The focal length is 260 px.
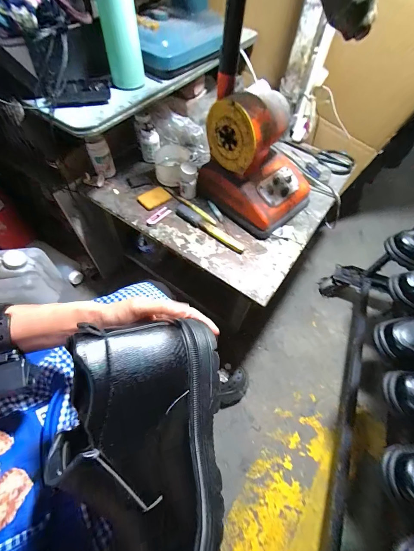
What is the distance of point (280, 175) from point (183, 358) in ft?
1.616

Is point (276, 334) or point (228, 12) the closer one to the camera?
point (228, 12)

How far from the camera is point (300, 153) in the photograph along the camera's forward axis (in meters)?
0.773

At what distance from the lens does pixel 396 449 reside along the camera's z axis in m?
0.396

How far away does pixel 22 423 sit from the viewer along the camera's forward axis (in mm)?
324

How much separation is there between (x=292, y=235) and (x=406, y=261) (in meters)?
0.262

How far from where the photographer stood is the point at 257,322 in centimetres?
91.4

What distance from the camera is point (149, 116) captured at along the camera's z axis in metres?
0.677

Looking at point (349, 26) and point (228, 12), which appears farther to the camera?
point (228, 12)

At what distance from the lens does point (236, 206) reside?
1.950ft

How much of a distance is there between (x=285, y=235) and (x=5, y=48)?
600 mm

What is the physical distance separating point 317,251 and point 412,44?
2.186ft

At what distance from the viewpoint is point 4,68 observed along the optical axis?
0.439 metres

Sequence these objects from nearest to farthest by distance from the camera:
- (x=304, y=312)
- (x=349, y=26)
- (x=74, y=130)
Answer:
1. (x=349, y=26)
2. (x=74, y=130)
3. (x=304, y=312)

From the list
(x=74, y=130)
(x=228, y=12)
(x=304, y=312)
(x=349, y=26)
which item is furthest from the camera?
(x=304, y=312)

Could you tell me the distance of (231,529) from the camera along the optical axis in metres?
0.631

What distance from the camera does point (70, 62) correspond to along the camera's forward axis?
0.478 metres

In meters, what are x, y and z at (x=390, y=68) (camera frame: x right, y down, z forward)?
(0.452, -0.508, 0.630)

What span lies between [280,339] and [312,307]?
0.186 meters

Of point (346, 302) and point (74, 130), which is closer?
point (74, 130)

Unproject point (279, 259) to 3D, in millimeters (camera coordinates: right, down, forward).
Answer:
(160, -36, 570)

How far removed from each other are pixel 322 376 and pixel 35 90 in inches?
40.34

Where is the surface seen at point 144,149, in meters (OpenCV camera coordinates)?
(-0.165, -0.332, 0.676)
